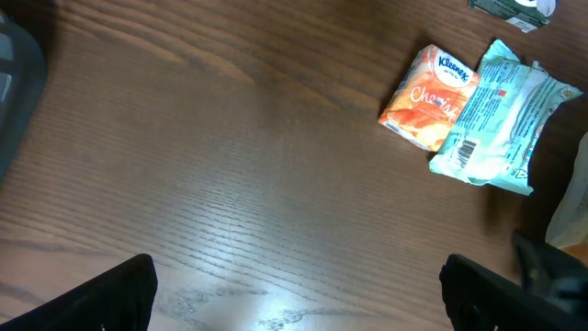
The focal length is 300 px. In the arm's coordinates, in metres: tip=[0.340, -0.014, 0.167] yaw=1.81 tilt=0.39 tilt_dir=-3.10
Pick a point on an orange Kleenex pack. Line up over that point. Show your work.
Orange Kleenex pack: pixel (439, 83)
Going straight down, the gripper lands at: (278, 190)
Offset right in the picture ≈ 0.128 m
Offset up in the picture ≈ 0.091 m
Picture right, in the arm's axes = (cos(yaw), sin(yaw)) = (cos(1.81), sin(1.81)) = (-0.237, 0.972)
Picture up, in the arm's axes = (-sin(yaw), cos(yaw)) = (-0.972, -0.237)
Move = offset right · picture right + offset up · picture up = 0.128 · (-0.237, 0.972) + 0.091 · (-0.972, -0.237) = (-0.119, 0.103) m
Target = tip + move = (0.340, -0.014) + (-0.119, 0.103) = (0.221, 0.089) m
Length of the move = √((-0.119)² + 0.103²) = 0.157 m
Lined up to begin with (within 0.02 m)? 0.157 ≥ 0.02, so no
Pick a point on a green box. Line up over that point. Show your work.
Green box: pixel (527, 14)
Going straight down, the gripper lands at: (278, 190)
Offset right in the picture ≈ 0.208 m
Offset up in the picture ≈ 0.151 m
Picture right, in the arm's axes = (cos(yaw), sin(yaw)) = (cos(1.81), sin(1.81)) = (-0.237, 0.972)
Picture up, in the arm's axes = (-sin(yaw), cos(yaw)) = (-0.972, -0.237)
Move = offset right · picture right + offset up · picture up = 0.208 · (-0.237, 0.972) + 0.151 · (-0.972, -0.237) = (-0.196, 0.166) m
Target = tip + move = (0.340, -0.014) + (-0.196, 0.166) = (0.144, 0.152) m
Length of the move = √((-0.196)² + 0.166²) = 0.257 m
Lined up to begin with (within 0.02 m)? 0.257 ≥ 0.02, so no
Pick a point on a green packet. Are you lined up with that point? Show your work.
Green packet: pixel (482, 156)
Going straight down, the gripper lands at: (278, 190)
Offset right in the picture ≈ 0.169 m
Offset up in the picture ≈ 0.032 m
Picture right, in the arm's axes = (cos(yaw), sin(yaw)) = (cos(1.81), sin(1.81)) = (-0.237, 0.972)
Picture up, in the arm's axes = (-sin(yaw), cos(yaw)) = (-0.972, -0.237)
Move = offset right · picture right + offset up · picture up = 0.169 · (-0.237, 0.972) + 0.032 · (-0.972, -0.237) = (-0.071, 0.157) m
Target = tip + move = (0.340, -0.014) + (-0.071, 0.157) = (0.269, 0.143) m
Length of the move = √((-0.071)² + 0.157²) = 0.172 m
Lined up (within 0.02 m)? 0.172 ≥ 0.02, so no
